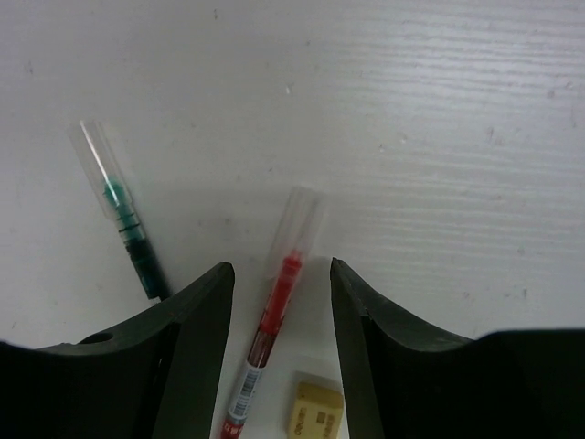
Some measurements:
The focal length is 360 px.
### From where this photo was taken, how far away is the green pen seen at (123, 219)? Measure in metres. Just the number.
0.161

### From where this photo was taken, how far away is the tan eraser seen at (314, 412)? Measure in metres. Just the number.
0.162

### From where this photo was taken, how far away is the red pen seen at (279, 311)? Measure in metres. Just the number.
0.160

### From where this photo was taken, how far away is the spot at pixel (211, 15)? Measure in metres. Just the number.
0.145

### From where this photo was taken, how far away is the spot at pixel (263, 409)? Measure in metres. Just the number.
0.176

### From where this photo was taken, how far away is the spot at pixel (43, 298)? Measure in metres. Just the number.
0.179

